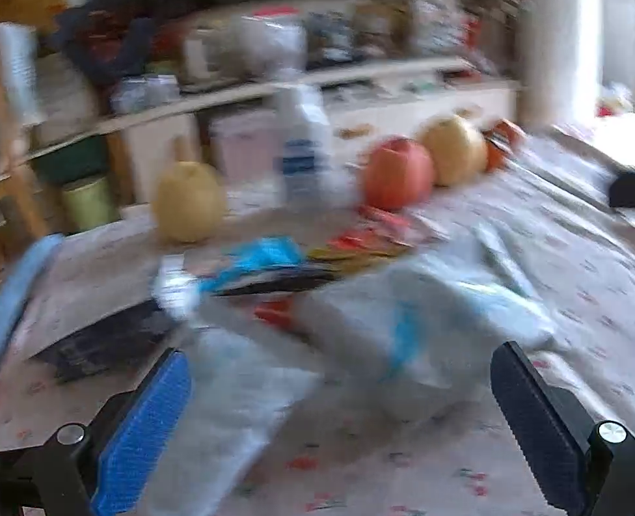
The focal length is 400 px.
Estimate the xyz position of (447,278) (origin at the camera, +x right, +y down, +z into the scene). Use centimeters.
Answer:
(7.0, 1.1, 20.5)

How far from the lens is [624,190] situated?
115mm

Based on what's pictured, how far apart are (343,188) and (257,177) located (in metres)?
0.97

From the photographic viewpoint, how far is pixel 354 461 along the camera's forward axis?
7.30 inches

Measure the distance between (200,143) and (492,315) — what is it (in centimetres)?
132.4

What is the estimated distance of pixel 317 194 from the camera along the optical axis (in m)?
0.39

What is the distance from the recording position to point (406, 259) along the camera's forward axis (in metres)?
0.22

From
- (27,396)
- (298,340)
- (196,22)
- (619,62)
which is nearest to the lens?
(298,340)

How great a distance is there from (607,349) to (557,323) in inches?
1.66

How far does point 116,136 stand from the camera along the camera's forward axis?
1.22m

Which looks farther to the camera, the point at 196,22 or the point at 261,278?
the point at 196,22

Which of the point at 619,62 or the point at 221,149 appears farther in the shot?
the point at 619,62

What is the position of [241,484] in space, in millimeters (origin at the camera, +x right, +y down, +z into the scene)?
(-40, 116, 179)

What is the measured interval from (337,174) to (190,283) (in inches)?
11.07

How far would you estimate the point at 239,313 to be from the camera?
0.727 feet

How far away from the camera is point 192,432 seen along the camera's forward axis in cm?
16.7

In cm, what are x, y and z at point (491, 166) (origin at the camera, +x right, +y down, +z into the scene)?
(20.9, -10.9, 44.0)

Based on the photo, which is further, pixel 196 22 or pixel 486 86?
pixel 486 86

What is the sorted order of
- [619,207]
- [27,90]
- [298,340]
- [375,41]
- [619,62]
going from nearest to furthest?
1. [619,207]
2. [298,340]
3. [27,90]
4. [375,41]
5. [619,62]

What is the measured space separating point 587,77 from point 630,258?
1739 mm

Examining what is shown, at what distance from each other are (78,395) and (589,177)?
22.74 inches

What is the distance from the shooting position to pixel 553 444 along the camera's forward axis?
70 millimetres

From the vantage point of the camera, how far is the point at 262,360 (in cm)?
19.4
